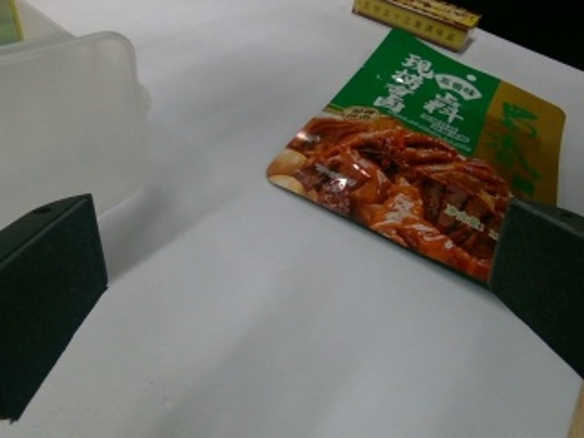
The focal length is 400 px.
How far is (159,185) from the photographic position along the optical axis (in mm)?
213

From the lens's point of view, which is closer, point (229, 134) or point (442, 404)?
point (442, 404)

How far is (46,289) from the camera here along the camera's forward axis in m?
0.069

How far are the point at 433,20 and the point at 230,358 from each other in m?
0.381

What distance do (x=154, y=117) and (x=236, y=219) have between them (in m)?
0.100

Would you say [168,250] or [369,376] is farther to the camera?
[168,250]

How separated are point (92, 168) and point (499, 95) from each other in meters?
0.315

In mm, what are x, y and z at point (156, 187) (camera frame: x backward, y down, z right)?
(-211, -17, -74)

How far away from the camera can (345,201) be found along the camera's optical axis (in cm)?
22.0

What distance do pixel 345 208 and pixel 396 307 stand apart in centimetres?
5.9

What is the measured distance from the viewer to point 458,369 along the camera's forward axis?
0.568 ft

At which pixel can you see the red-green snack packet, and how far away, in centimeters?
(420, 154), 25.2 centimeters

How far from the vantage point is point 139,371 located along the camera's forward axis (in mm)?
147

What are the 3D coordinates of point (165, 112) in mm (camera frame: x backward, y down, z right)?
(-257, -71, -84)

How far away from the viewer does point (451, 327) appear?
0.187 metres

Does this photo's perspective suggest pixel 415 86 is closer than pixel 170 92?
No

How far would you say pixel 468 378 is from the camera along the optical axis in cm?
17.1

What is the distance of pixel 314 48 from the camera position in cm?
35.6
